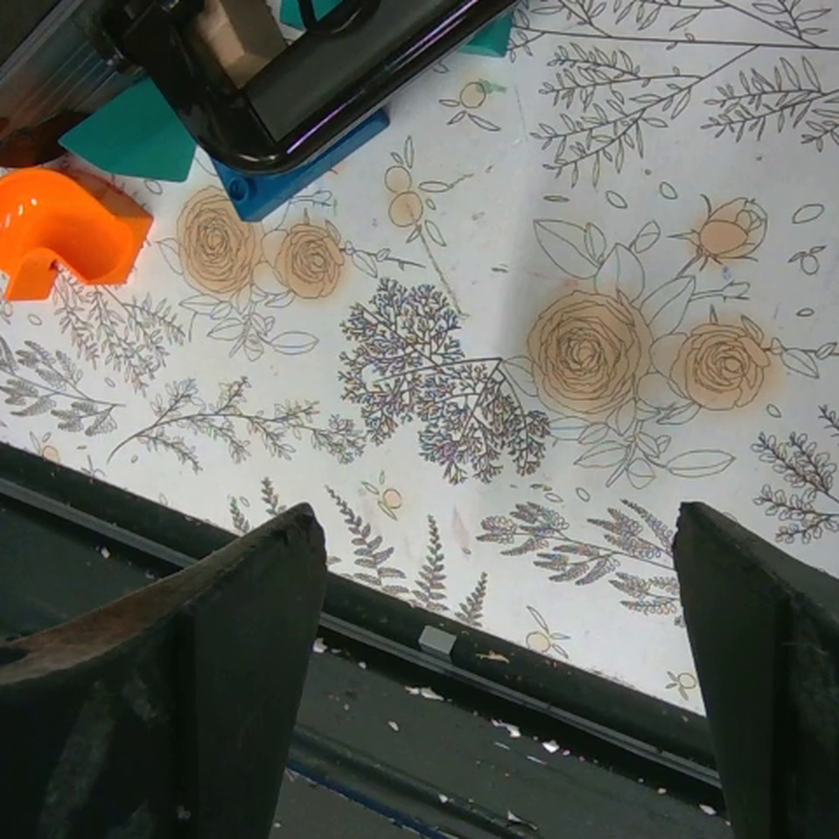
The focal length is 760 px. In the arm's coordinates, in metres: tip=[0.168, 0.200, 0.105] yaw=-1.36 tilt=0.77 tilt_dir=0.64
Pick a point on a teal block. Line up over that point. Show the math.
Teal block: at (488, 44)
Spot straight below the gripper: (620, 428)
Error right in the picture ≈ -0.042 m
Error up in the picture ≈ 0.117 m
Picture right, in the arm's axes = (cos(yaw), sin(yaw)) = (cos(-1.36), sin(-1.36)) = (0.209, -0.978)
Picture up, in the arm's axes = (-sin(yaw), cos(yaw)) = (0.978, 0.209)
Move = error right * picture right + error up * picture up = -0.042 * (0.209, -0.978) + 0.117 * (0.978, 0.209) = (0.106, 0.066) m
Goal = tip + move = (0.168, 0.200) + (0.106, 0.066) = (0.274, 0.266) m
Length of the move = sqrt(0.106^2 + 0.066^2) = 0.125 m
Lined up to begin with (within 0.02 m)? 0.125 >= 0.02, so no
